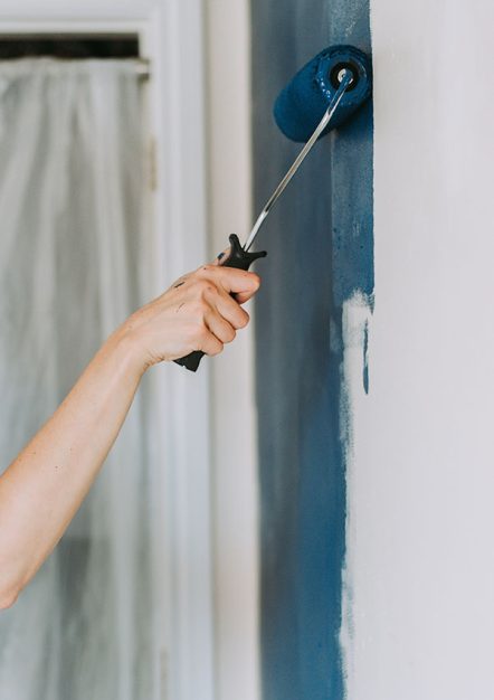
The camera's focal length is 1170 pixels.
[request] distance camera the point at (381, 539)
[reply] Approximately 39.0 inches.
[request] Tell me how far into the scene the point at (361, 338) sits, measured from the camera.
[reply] Approximately 40.5 inches.
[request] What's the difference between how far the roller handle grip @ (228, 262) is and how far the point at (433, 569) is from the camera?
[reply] Approximately 8.3 inches.
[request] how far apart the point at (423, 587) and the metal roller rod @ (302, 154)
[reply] Approximately 15.4 inches.
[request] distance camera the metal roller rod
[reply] Approximately 40.9 inches.
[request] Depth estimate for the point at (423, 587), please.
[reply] Approximately 35.8 inches.
